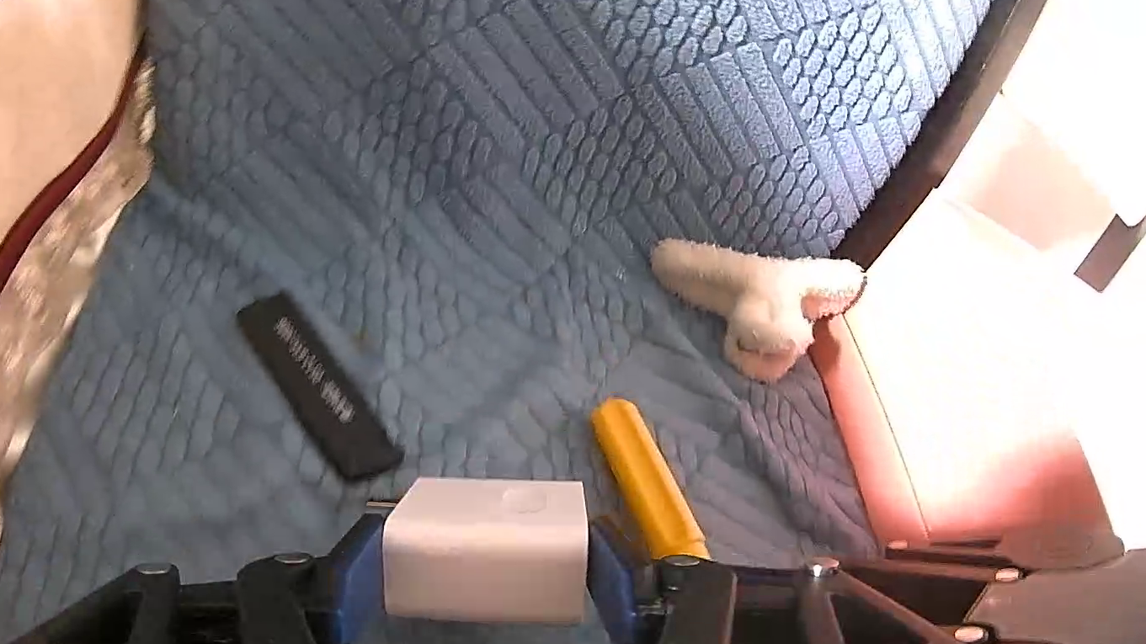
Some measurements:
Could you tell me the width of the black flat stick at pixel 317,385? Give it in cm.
around 2.4 cm
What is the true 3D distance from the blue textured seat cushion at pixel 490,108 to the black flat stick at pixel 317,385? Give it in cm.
around 13.6 cm
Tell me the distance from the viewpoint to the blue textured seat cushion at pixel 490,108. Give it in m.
around 0.250 m
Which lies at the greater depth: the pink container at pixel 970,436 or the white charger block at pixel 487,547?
the pink container
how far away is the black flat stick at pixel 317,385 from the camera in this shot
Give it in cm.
around 22.1 cm
